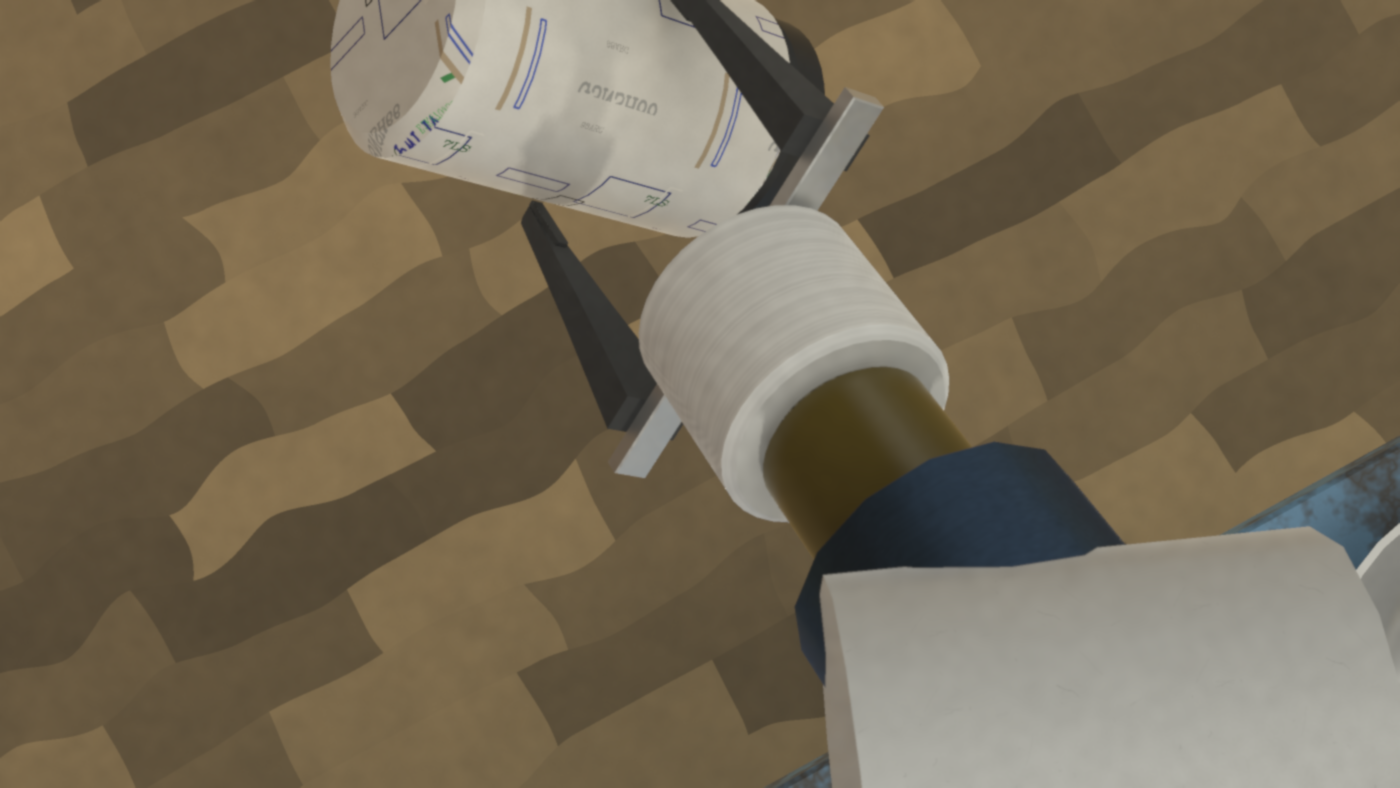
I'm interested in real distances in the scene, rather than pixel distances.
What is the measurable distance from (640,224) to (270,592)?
2.825 ft

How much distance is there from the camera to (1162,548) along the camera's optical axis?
45.6 cm

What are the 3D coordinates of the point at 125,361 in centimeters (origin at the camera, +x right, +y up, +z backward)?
(-40.8, 2.3, -147.6)

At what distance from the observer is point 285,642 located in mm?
1456

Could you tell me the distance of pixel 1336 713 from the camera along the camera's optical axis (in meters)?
0.412

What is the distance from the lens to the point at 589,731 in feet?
4.761

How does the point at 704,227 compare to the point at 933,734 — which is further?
the point at 704,227

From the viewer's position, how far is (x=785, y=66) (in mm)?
584

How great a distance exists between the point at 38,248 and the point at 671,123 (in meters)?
0.973

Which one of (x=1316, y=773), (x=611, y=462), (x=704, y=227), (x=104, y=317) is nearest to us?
(x=1316, y=773)

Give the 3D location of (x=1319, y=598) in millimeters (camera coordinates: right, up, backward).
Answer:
(128, -42, -428)

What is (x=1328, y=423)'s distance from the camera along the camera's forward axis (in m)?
1.476

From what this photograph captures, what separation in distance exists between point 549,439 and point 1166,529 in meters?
0.440

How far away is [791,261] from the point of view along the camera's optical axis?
537 mm

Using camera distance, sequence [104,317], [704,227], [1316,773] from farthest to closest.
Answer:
[104,317]
[704,227]
[1316,773]

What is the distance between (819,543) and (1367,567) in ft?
1.132

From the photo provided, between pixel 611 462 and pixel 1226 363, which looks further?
pixel 1226 363

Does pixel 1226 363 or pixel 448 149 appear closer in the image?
pixel 448 149

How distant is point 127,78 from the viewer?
4.912 feet

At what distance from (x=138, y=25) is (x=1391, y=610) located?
103.4 cm

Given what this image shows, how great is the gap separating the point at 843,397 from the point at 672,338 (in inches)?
2.18

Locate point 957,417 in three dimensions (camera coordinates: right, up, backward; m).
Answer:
(0.183, -0.017, -1.475)

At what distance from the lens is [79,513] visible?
4.806 feet
